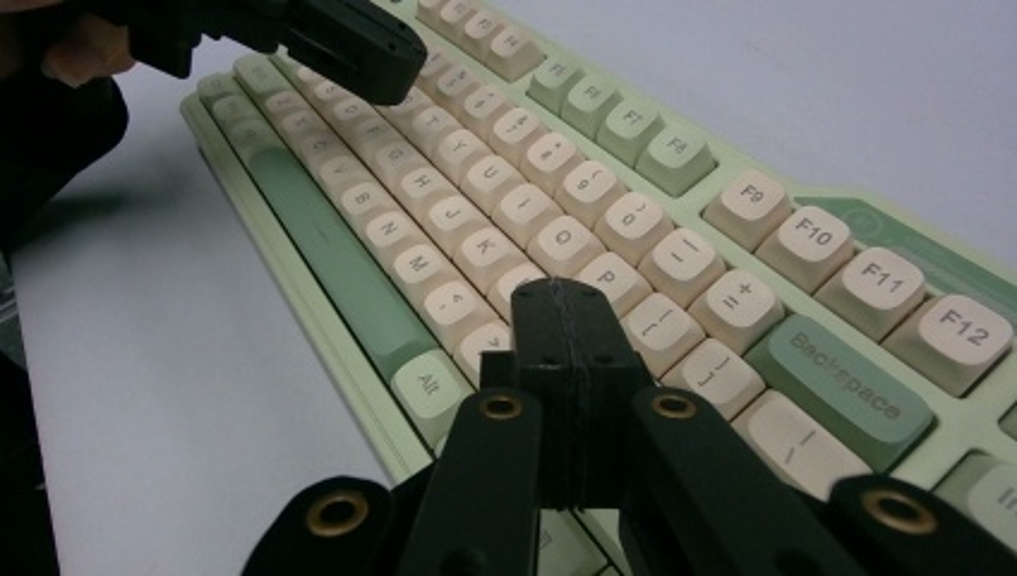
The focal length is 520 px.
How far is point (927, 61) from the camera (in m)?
0.214
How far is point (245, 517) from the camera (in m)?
0.150
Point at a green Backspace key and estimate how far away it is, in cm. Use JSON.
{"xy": [840, 370], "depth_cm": 11.5}
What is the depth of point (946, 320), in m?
0.118
